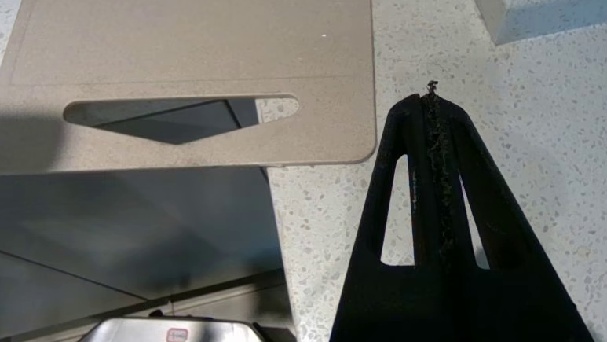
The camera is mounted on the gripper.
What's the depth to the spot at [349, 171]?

Its depth is about 12.4 inches.

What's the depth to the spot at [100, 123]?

Its depth is about 14.2 inches.

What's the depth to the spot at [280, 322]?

Its depth is about 42.4 inches.

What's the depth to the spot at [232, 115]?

Its depth is about 13.7 inches.

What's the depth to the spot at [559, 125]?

Its depth is about 12.1 inches.

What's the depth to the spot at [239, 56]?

Its depth is about 13.9 inches.

